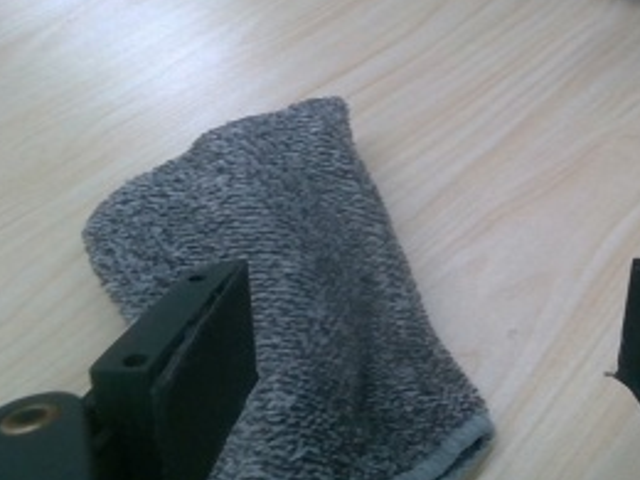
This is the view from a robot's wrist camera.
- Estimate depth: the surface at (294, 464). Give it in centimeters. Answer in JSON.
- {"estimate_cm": 11.9}
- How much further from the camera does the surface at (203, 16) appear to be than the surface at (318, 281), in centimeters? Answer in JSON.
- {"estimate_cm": 14.1}
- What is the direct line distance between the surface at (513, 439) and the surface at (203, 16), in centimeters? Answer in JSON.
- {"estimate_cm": 24.8}
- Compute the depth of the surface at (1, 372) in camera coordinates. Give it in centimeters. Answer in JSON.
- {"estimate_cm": 18.9}
